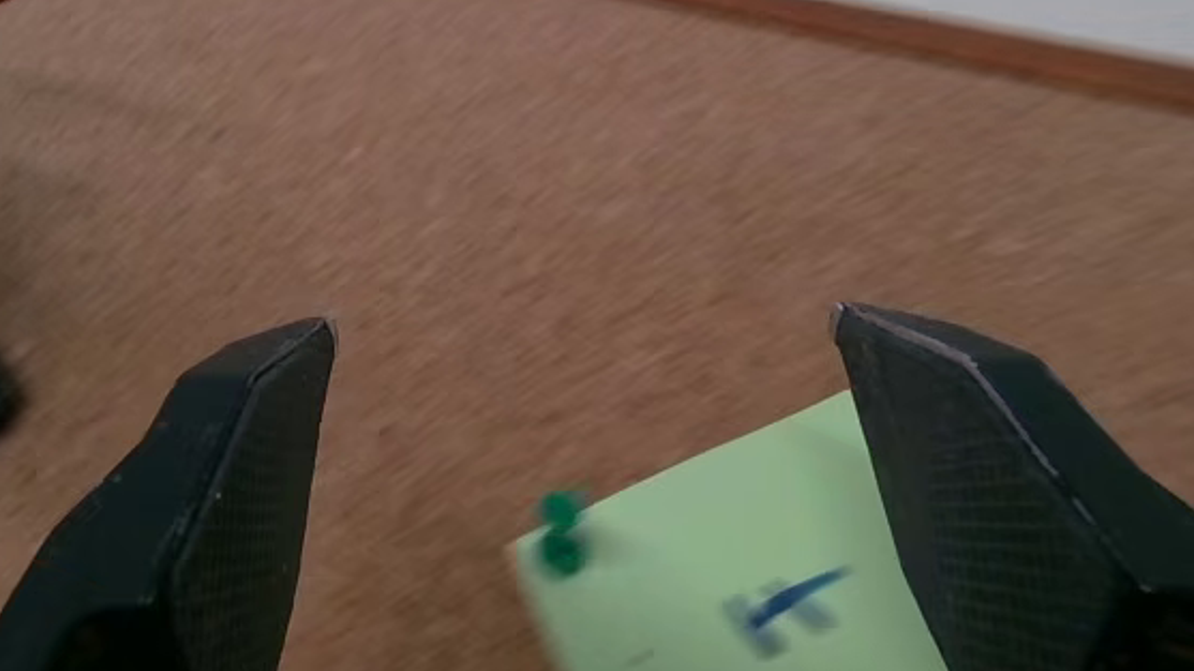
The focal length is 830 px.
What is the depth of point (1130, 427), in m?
0.13
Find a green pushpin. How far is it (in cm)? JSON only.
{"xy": [562, 545], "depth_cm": 12.4}
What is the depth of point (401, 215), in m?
0.19
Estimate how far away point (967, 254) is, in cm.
16.0
